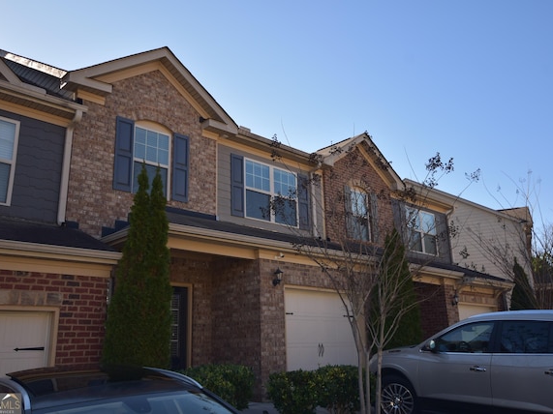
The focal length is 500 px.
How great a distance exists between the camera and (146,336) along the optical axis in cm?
752

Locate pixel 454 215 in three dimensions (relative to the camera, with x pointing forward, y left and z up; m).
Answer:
(24.79, -8.70, -0.40)

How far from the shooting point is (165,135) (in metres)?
11.6

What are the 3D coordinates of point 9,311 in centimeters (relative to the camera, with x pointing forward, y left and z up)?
(776, 415, -163)

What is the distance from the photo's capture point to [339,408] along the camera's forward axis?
24.9ft

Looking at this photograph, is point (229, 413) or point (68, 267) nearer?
point (229, 413)

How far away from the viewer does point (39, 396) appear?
2.94 m

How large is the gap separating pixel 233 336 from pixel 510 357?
17.7ft

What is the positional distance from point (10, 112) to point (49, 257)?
336cm

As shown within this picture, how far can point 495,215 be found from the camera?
2397cm

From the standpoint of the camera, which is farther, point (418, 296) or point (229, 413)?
point (418, 296)

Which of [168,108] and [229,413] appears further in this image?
[168,108]

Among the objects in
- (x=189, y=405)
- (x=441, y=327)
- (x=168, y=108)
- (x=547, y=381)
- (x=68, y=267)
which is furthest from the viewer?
(x=441, y=327)

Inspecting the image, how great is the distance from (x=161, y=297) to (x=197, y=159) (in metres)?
4.88

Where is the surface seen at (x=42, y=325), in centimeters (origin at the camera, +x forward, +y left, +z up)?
(805, 376, -190)

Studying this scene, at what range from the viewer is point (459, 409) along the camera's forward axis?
7411 mm

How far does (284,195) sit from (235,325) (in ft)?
14.0

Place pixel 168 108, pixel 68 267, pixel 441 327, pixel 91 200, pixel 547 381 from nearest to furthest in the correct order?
pixel 547 381, pixel 68 267, pixel 91 200, pixel 168 108, pixel 441 327

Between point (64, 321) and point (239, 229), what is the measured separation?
14.2ft

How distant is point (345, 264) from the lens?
7.07 metres

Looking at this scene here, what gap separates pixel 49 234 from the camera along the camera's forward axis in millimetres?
8585

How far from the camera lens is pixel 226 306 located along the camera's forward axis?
1086cm

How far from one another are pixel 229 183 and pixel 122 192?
288 centimetres
